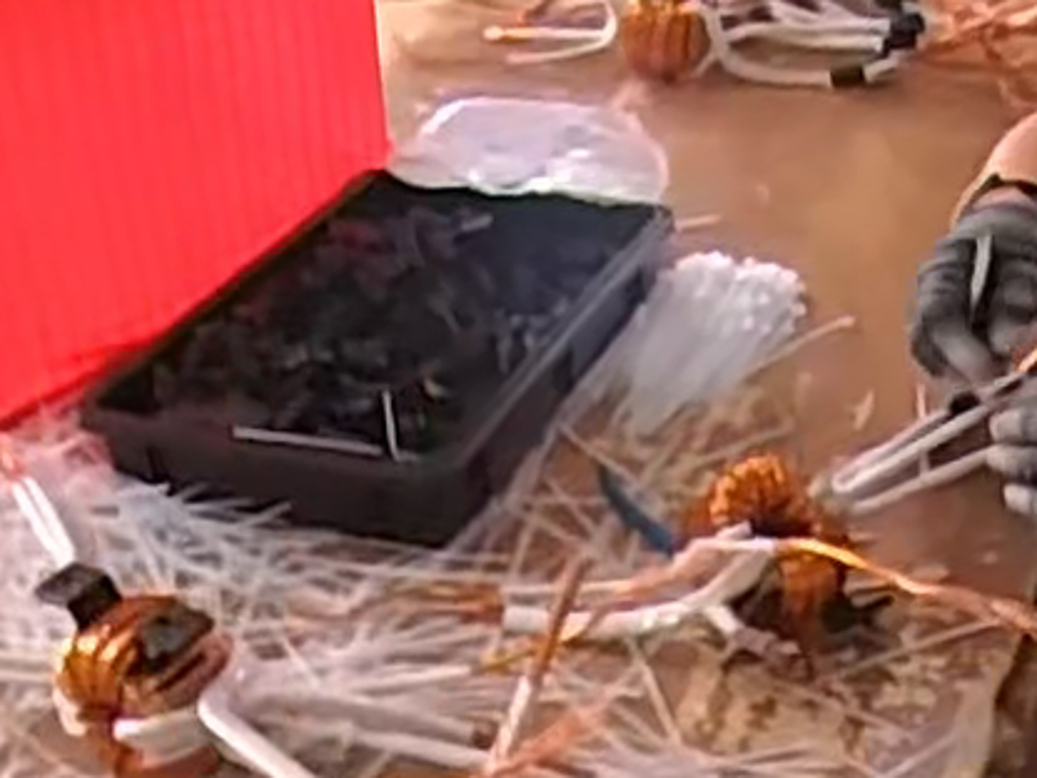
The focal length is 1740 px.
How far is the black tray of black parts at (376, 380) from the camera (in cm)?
113.6
